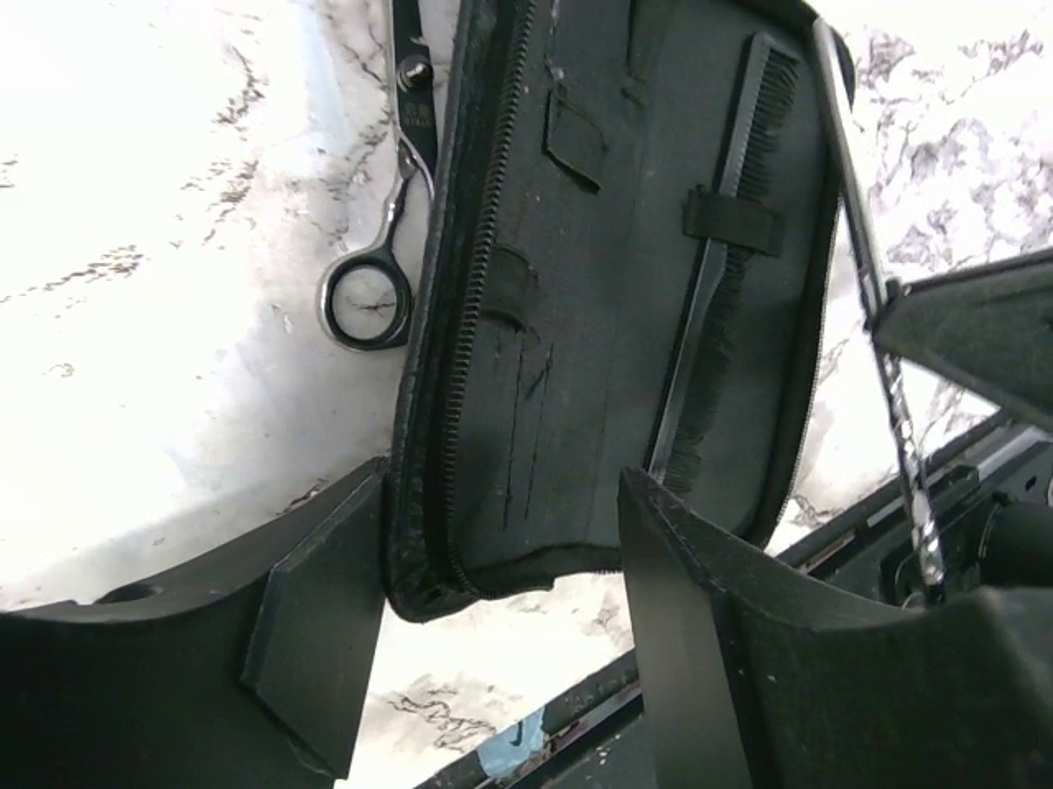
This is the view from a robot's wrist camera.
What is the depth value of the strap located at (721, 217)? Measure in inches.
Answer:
9.0in
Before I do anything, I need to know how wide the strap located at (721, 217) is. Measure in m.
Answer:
0.017m
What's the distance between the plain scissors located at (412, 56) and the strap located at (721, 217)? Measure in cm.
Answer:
11.8cm
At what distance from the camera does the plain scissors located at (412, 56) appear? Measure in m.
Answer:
0.173m
